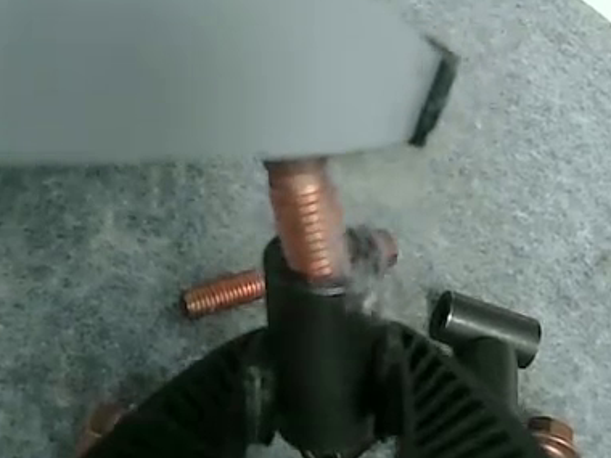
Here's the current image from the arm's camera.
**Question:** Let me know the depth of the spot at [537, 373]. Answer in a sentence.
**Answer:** Along the camera's viewing axis, the spot at [537, 373] is 0.249 m out.

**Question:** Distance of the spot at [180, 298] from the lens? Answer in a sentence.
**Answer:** The spot at [180, 298] is at a depth of 0.225 m.

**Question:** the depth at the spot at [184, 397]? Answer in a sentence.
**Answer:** The spot at [184, 397] has a depth from the camera of 0.107 m.

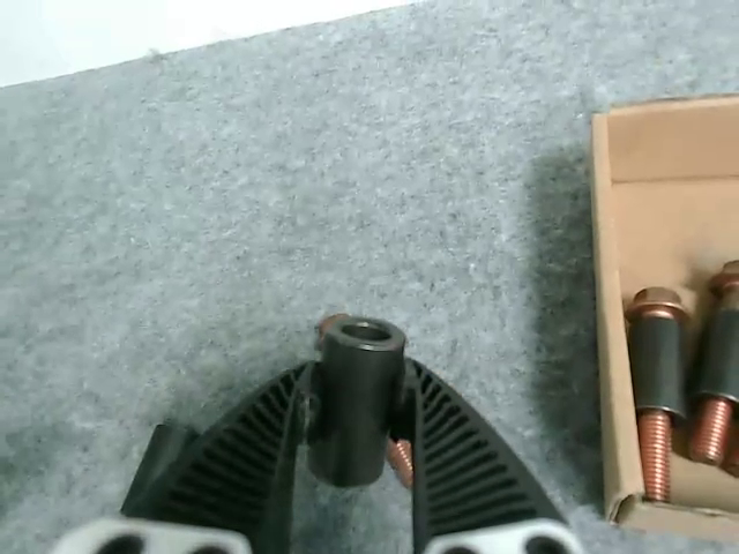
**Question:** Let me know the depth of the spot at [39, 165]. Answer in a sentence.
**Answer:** Along the camera's viewing axis, the spot at [39, 165] is 0.364 m out.

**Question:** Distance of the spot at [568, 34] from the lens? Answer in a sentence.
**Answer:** The spot at [568, 34] is at a depth of 0.315 m.

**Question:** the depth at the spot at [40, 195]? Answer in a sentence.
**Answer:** The spot at [40, 195] has a depth from the camera of 0.341 m.

